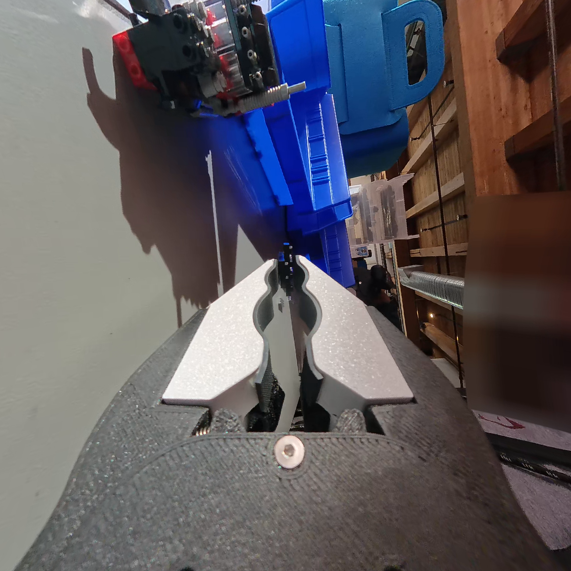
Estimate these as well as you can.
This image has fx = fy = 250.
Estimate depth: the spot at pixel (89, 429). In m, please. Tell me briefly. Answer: About 0.070 metres.
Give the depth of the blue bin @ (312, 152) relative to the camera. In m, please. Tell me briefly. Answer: The blue bin @ (312, 152) sits about 0.390 metres away.
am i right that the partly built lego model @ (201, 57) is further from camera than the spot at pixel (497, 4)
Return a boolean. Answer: false
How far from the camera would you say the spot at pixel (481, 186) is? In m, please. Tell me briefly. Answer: 3.176 metres, roughly.
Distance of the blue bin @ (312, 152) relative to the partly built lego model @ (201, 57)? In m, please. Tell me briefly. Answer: 0.323 metres
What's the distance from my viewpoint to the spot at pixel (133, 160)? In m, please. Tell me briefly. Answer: The camera is 0.100 metres from the spot at pixel (133, 160).
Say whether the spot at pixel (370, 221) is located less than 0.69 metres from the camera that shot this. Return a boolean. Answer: false
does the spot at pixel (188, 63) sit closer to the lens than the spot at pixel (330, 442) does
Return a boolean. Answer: false
